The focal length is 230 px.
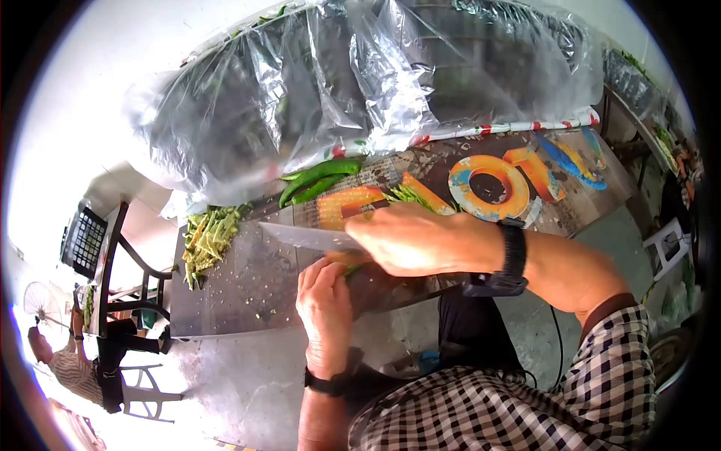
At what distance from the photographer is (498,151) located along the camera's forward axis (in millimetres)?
373

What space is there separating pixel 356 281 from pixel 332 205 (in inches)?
5.45

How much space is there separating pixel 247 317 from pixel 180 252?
0.290 m

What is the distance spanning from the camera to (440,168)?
37.8cm

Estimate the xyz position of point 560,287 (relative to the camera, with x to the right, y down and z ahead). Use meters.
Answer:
(0.181, 0.049, 0.144)

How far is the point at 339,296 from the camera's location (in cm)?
28.4

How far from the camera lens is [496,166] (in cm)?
35.8

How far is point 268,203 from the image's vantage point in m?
0.418

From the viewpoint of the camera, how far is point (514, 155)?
36.2 centimetres

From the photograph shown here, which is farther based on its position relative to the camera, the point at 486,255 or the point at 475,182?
the point at 475,182

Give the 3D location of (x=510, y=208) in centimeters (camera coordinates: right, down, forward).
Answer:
(24.6, -3.9, 31.5)

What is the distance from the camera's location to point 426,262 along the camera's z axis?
184mm

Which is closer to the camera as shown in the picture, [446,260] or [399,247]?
[446,260]

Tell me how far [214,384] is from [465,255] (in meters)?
1.482

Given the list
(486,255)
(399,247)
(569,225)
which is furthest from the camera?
(569,225)

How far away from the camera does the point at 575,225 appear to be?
0.895 ft

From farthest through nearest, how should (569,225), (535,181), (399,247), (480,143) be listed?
(480,143), (535,181), (569,225), (399,247)

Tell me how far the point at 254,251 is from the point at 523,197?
0.473 metres

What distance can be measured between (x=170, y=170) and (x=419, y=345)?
3.346 feet

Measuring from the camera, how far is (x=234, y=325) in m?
0.317

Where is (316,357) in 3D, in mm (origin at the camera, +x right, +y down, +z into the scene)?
(-52, 154, 251)

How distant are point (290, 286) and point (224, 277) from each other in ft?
0.473
